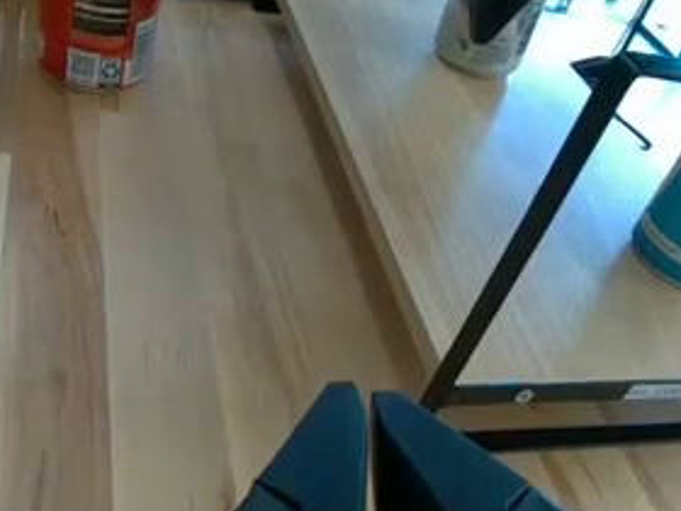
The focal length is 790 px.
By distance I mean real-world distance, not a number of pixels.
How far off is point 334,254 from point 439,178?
64mm

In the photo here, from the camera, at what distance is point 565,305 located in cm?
34.7

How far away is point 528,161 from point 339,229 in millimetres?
111

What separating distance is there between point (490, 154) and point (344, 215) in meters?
0.085

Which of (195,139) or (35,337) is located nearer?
(35,337)

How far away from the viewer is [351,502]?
70 mm

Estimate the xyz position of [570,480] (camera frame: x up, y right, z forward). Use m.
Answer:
(-0.094, 0.096, 0.331)

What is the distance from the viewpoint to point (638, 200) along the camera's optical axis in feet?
1.423

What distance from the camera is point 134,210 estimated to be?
0.386m

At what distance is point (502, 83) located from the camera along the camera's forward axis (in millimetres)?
503

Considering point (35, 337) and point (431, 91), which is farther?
point (431, 91)

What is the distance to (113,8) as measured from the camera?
0.411m

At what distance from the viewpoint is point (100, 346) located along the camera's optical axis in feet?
1.036

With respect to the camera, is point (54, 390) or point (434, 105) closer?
point (54, 390)

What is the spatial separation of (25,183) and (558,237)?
10.21 inches

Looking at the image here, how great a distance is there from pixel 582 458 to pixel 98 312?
21.7cm

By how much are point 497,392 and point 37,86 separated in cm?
30.9

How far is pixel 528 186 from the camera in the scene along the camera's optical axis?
41.6cm

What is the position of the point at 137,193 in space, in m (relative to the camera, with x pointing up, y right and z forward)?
(0.031, -0.103, 0.396)

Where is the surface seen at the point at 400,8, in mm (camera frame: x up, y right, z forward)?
(170, 40, 554)

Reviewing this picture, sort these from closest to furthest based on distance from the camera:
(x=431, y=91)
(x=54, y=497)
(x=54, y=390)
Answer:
1. (x=54, y=497)
2. (x=54, y=390)
3. (x=431, y=91)

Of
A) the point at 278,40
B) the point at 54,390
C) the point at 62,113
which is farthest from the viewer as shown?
the point at 278,40

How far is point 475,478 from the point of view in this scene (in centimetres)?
7.5
